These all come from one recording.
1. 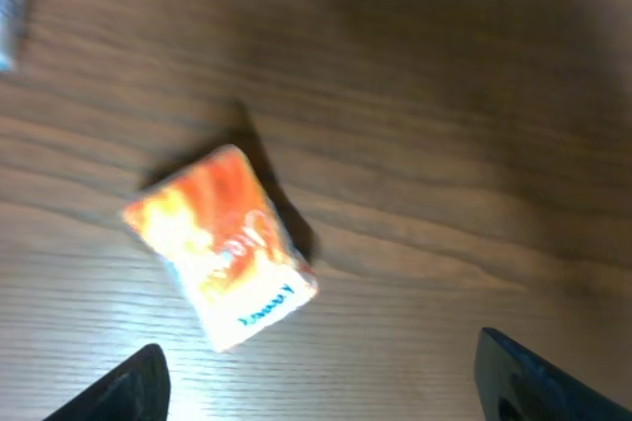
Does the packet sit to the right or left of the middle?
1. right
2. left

2.

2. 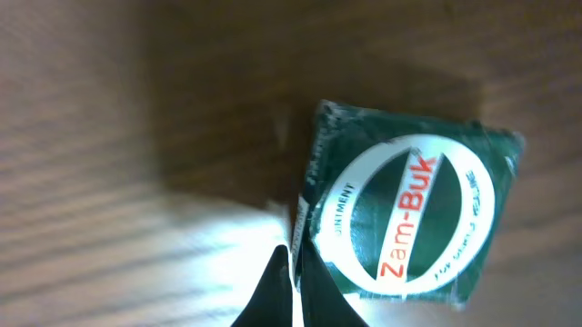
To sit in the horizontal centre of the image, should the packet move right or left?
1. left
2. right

1.

